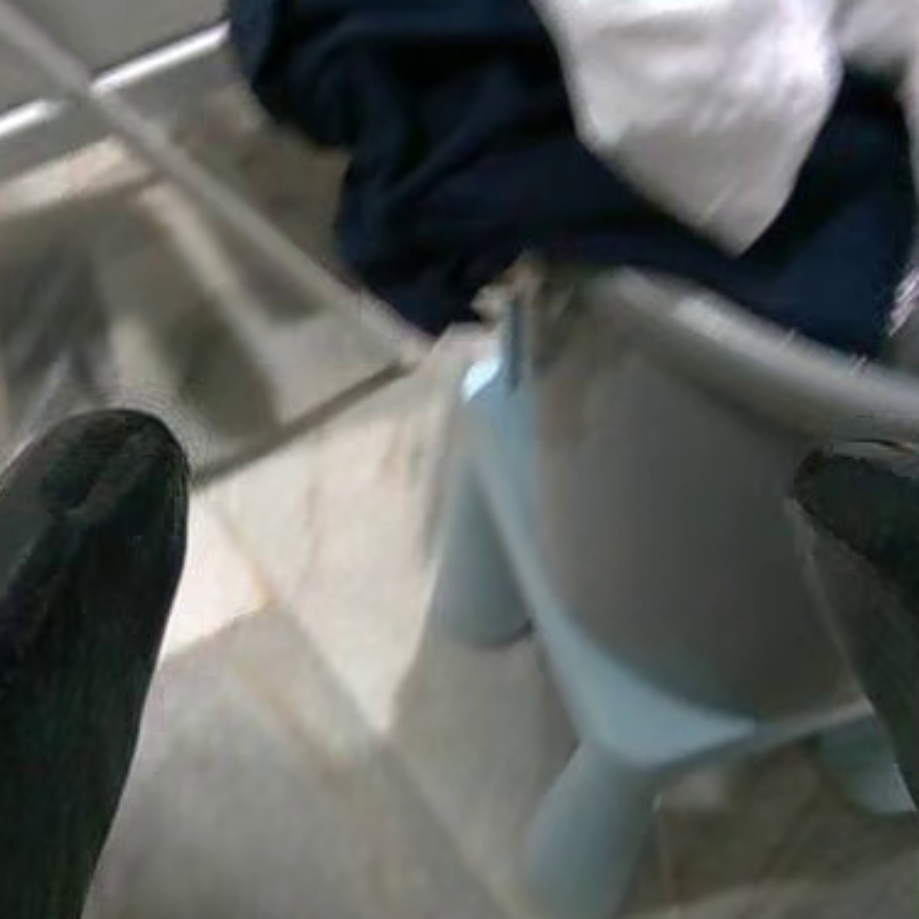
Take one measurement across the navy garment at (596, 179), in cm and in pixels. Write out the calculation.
Actual size ≈ 25.7 cm
Endpoints: (229, 0), (885, 320)
Apparent size = √((885 - 229)² + (320 - 0)²) = 730 px
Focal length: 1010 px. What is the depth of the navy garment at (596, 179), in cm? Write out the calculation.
Depth = focal length × actual size / apparent size = 1010 × 25.7 / 730 = 35.6 cm
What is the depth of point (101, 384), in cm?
108.2
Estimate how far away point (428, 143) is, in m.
0.335
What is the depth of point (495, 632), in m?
0.891
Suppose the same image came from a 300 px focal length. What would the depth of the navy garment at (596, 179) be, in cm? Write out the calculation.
Depth = focal length × actual size / apparent size = 300 × 25.7 / 730 = 10.6 cm
